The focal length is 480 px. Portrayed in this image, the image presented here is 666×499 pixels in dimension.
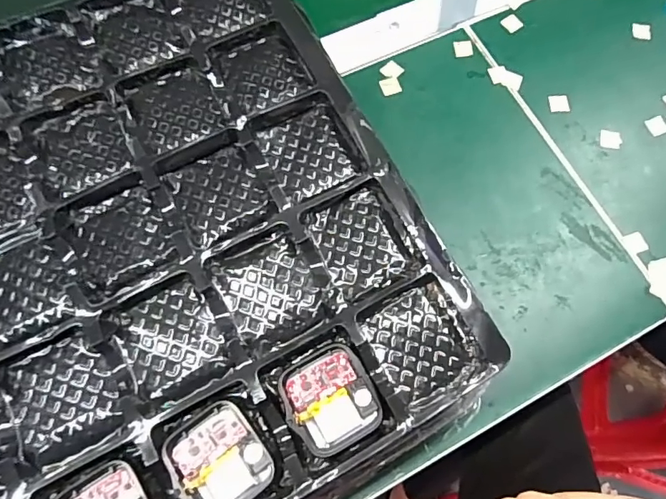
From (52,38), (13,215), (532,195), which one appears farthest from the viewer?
(532,195)

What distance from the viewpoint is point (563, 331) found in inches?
12.77

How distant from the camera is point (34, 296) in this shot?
0.808 feet

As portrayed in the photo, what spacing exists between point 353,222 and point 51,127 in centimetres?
16.8

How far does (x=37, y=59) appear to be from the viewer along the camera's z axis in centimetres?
29.1

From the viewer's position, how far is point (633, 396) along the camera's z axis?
99.1cm

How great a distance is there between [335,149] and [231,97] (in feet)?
0.22

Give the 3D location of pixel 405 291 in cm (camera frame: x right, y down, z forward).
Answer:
(3.7, 2.0, 23.1)

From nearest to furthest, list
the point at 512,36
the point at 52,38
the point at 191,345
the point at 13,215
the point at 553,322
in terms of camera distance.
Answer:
1. the point at 191,345
2. the point at 13,215
3. the point at 52,38
4. the point at 553,322
5. the point at 512,36

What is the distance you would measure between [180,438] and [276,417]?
0.135 ft

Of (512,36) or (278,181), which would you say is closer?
(278,181)

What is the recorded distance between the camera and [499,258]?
34.6 centimetres

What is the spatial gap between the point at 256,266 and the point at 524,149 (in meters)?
0.25

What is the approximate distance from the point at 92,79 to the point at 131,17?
0.150 feet

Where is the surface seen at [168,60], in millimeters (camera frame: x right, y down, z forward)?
(-89, -105, 288)

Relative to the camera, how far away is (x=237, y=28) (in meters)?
0.29

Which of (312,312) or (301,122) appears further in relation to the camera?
(301,122)

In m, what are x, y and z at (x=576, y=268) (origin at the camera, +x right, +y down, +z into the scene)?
(0.184, 0.015, 0.337)

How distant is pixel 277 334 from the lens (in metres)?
0.23

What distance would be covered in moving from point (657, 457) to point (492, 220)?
691mm

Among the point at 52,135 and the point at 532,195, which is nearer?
the point at 52,135

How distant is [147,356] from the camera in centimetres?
23.4

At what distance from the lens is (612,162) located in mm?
366
